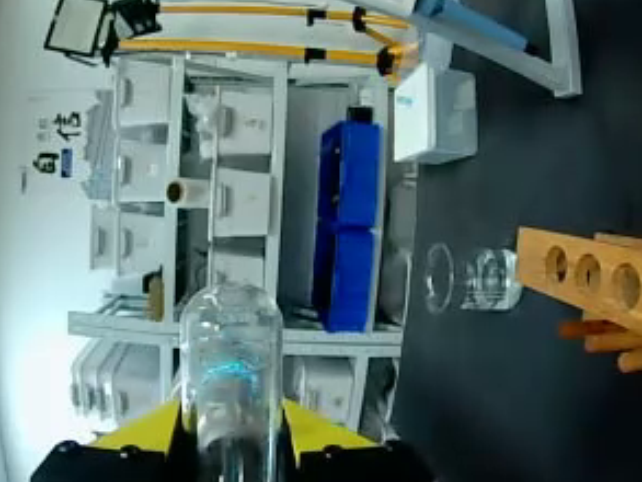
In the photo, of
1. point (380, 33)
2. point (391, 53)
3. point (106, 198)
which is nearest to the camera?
point (391, 53)

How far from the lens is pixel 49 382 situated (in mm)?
2304

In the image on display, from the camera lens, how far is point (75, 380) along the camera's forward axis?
1.786 meters

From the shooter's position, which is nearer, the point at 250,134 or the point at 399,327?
the point at 250,134

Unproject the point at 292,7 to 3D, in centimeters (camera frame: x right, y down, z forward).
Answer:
(-9.0, -101.7, 184.1)

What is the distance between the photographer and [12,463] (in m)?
2.333

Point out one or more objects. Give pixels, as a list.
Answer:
- glass beaker (467, 281)
- tube (231, 474)

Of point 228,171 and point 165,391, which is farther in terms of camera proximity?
point 165,391

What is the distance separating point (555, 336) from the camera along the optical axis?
1.144ft

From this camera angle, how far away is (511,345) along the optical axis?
0.417 metres

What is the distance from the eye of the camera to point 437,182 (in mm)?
642

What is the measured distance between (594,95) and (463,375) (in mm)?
345

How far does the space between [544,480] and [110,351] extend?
205.6 cm

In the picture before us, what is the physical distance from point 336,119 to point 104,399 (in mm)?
1781

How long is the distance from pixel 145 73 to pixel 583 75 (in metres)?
1.749

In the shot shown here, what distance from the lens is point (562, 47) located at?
0.316 meters

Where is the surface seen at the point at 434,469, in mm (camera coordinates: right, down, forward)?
(164, 301, 553)

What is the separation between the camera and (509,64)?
12.64 inches
